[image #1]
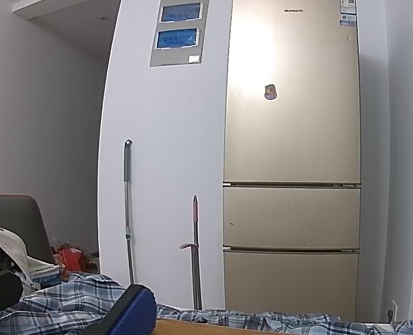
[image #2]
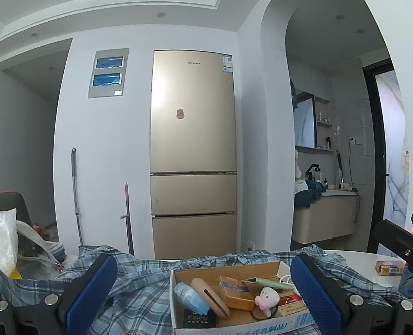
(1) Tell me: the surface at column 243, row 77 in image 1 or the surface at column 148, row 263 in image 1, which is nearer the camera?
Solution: surface at column 243, row 77 in image 1
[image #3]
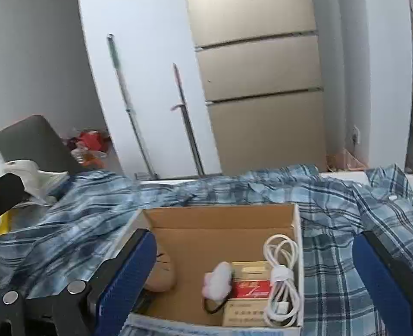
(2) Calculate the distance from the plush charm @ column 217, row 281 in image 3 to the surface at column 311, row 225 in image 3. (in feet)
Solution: 0.6
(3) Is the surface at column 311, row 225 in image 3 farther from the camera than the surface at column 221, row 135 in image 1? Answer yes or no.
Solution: no
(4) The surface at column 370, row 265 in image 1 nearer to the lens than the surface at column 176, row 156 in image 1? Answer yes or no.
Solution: yes
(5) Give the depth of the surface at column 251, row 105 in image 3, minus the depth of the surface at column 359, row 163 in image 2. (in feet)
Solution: -2.1
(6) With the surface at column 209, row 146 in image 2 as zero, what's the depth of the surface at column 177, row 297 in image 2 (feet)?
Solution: -3.1
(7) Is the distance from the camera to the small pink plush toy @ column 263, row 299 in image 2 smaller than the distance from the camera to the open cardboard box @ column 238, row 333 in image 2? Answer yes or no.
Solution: no
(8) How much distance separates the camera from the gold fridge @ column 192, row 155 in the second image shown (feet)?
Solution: 4.0
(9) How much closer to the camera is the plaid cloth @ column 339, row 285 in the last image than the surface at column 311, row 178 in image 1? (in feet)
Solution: 3.1
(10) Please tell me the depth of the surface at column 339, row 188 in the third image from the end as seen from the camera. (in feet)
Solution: 3.8
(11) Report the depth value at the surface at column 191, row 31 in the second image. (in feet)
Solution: 5.8
